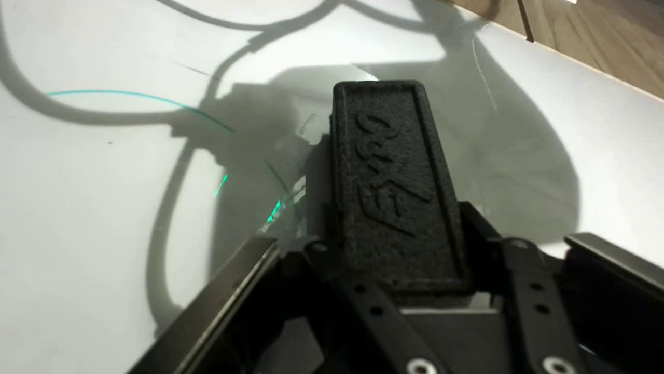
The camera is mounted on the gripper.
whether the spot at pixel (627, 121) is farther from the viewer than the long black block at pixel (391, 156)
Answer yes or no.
Yes.

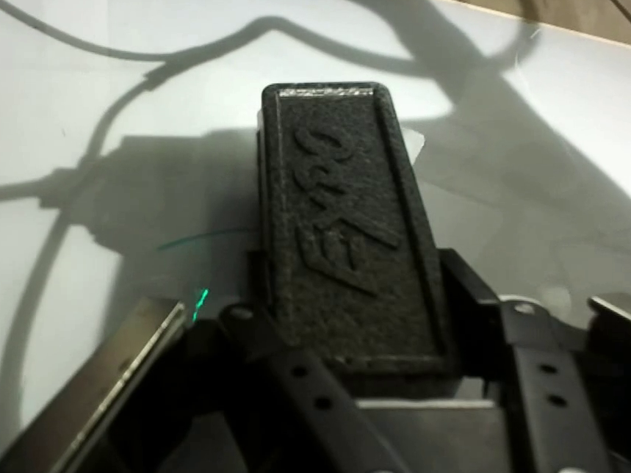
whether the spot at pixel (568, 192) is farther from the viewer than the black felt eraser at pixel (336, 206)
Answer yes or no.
Yes.

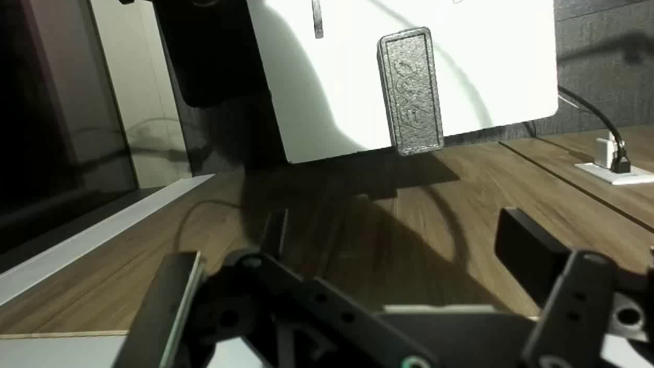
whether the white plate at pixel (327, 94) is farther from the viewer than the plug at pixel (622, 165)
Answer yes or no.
No.

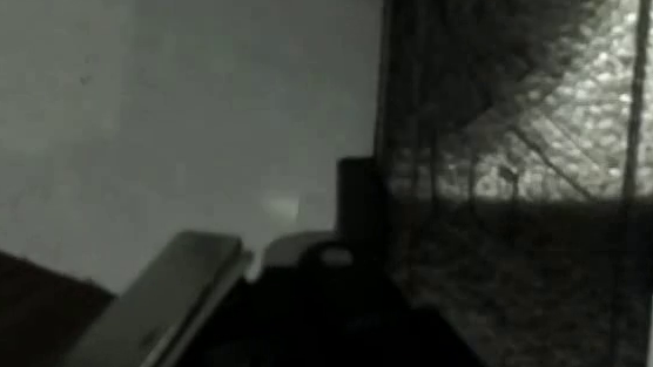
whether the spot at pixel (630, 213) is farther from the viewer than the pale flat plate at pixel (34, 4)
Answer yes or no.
No.

